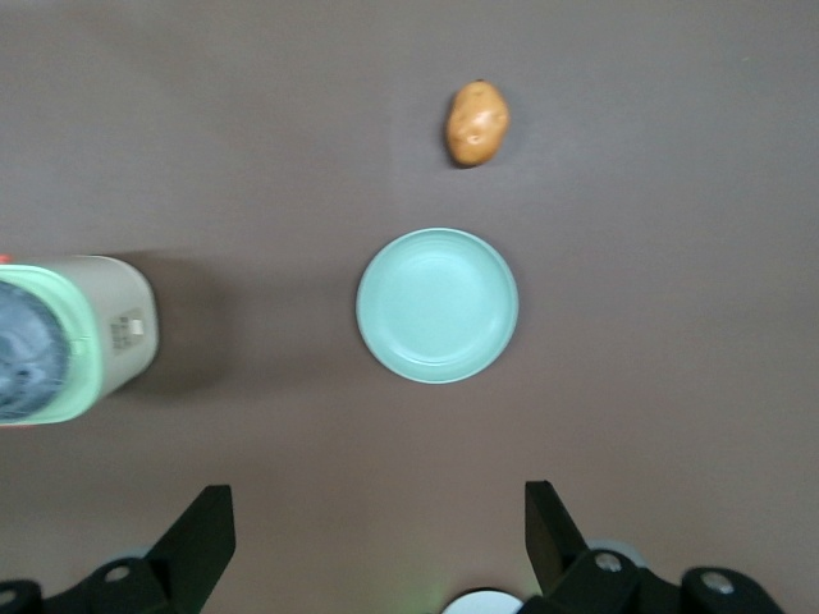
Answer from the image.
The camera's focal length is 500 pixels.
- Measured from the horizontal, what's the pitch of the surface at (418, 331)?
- approx. 1 deg
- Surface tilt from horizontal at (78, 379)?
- approx. 45 deg
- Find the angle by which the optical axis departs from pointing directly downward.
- approx. 11 deg
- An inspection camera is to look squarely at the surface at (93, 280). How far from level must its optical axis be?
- approx. 5 deg
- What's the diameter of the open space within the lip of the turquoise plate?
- approx. 0.185 meters
